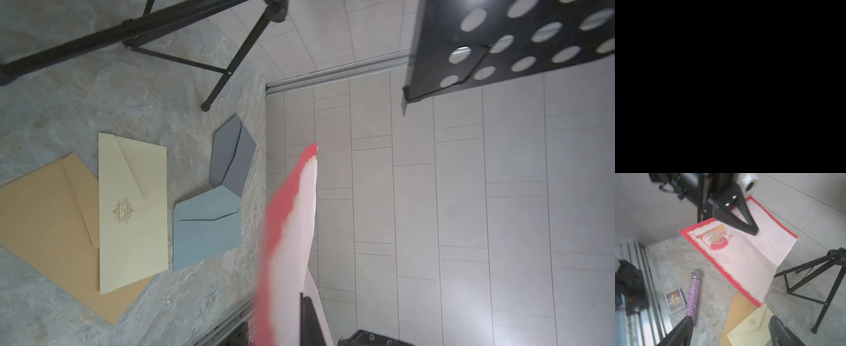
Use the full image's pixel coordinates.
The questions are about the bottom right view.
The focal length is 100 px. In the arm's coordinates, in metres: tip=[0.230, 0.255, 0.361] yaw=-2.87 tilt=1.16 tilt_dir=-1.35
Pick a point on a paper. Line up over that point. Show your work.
Paper: at (745, 254)
Where the gripper would land: (717, 343)
Offset right in the image ≈ 0.021 m
Offset up in the image ≈ 0.082 m
Image right, in the arm's axes = (cos(yaw), sin(yaw)) = (cos(-2.87), sin(-2.87)) = (-0.963, -0.268)
Image up, in the arm's axes = (-sin(yaw), cos(yaw)) = (0.268, -0.963)
Move = offset right * image right + offset up * image up = 0.021 * (-0.963, -0.268) + 0.082 * (0.268, -0.963) = (0.002, -0.085) m
New position = tip + move = (0.230, 0.255) + (0.002, -0.085) = (0.232, 0.170) m
Distance to move = sqrt(0.002^2 + (-0.085)^2) = 0.085 m
Already lined up (within 0.02 m)? 0.085 >= 0.02, so no
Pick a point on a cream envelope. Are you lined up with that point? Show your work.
Cream envelope: at (750, 330)
Where the gripper would land: (717, 343)
Offset right in the image ≈ 0.131 m
Offset up in the image ≈ 0.045 m
Image right, in the arm's axes = (cos(yaw), sin(yaw)) = (cos(-2.87), sin(-2.87)) = (-0.963, -0.268)
Image up, in the arm's axes = (-sin(yaw), cos(yaw)) = (0.268, -0.963)
Move = offset right * image right + offset up * image up = 0.131 * (-0.963, -0.268) + 0.045 * (0.268, -0.963) = (-0.114, -0.078) m
New position = tip + move = (0.230, 0.255) + (-0.114, -0.078) = (0.116, 0.177) m
Distance to move = sqrt((-0.114)^2 + (-0.078)^2) = 0.138 m
Lined up (within 0.02 m)? 0.138 >= 0.02, so no
